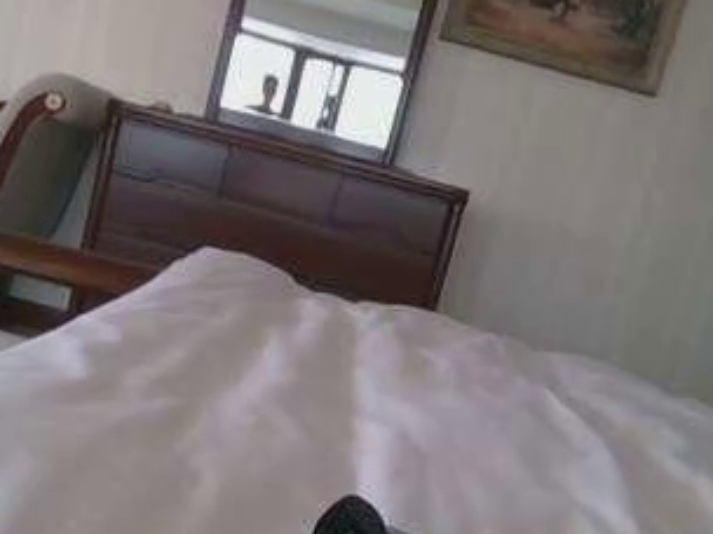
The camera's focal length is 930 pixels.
Input: At what distance from the camera does the spot at pixel (259, 19) appear? A rough figure will do.
Output: ~11 feet
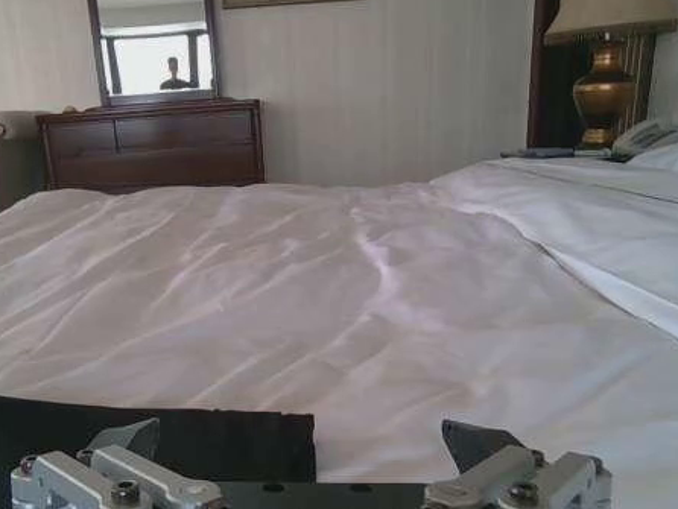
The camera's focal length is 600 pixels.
Input: At what distance from the camera does the spot at pixel (26, 155) appear? A rough figure will do.
Output: ~10 feet
